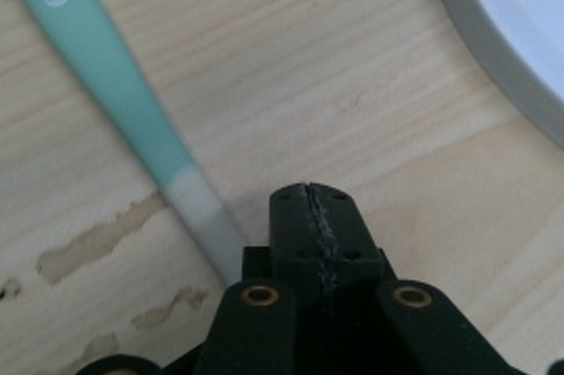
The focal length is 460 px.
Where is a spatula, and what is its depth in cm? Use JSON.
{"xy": [106, 57], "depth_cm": 12.8}
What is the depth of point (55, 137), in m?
0.124
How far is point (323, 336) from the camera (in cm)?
7.8
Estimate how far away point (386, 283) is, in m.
0.075
